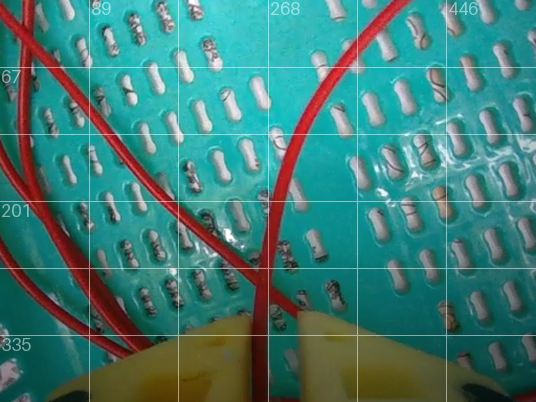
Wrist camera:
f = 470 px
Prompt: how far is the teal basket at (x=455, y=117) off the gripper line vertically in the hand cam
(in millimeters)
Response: up: 29

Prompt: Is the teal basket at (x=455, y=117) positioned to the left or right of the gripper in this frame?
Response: right

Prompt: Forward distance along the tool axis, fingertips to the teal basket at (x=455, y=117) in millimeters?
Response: 48

